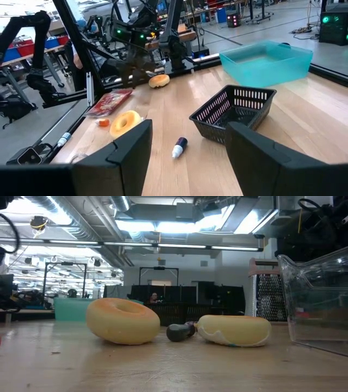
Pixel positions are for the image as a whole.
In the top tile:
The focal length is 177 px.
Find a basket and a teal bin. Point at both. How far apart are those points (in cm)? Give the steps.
Basket: at (236, 109), depth ~ 41.5 cm
Teal bin: at (269, 56), depth ~ 64.7 cm
Difference in the image plane ~ 27.1 cm
Depth difference = 64.7 - 41.5 = 23.2 cm
Straight-line distance = sqrt(difference in the image plane**2 + depth difference**2) = sqrt(27.1**2 + 23.2**2) = 35.7 cm
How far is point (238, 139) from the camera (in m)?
0.085
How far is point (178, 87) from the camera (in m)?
0.627
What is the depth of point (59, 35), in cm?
502.9
